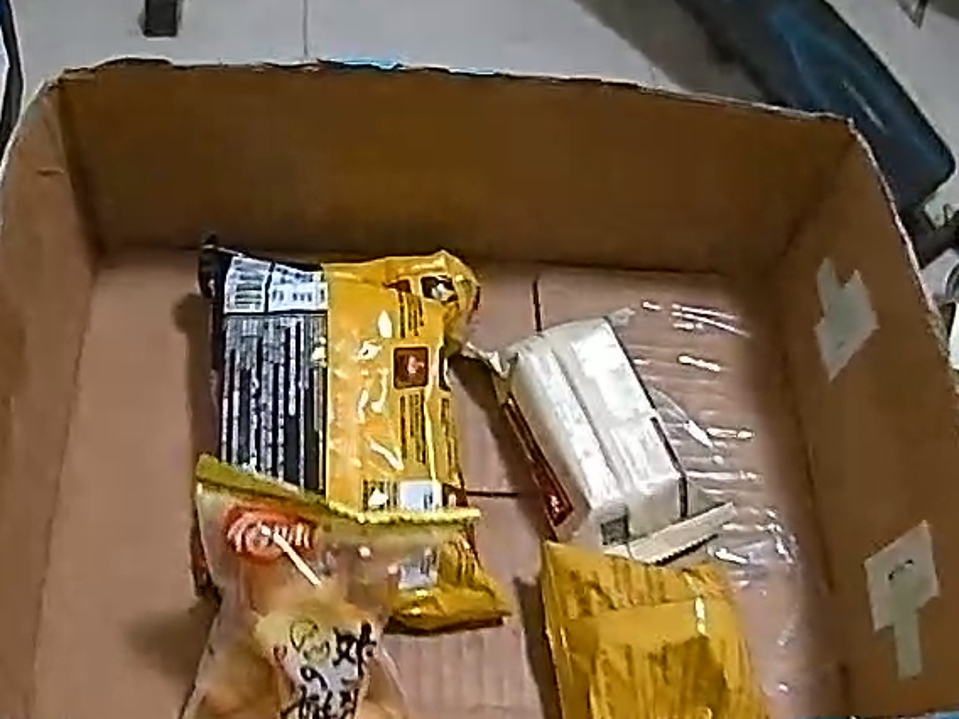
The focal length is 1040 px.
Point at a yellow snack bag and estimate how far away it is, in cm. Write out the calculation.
Pixel: (645, 648)
Endpoints: (550, 644), (742, 630)
Size in the image = sqrt((742 - 550)^2 + (644 - 630)^2) = 193 px
True size ≈ 7.0 cm
Distance = focal length * true size / size in the image = 1040 * 7.0 / 193 = 37.7 cm
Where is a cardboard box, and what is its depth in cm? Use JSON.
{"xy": [63, 627], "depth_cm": 38.3}
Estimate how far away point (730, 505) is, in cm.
39.8
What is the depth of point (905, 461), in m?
0.350
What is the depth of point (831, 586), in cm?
40.1
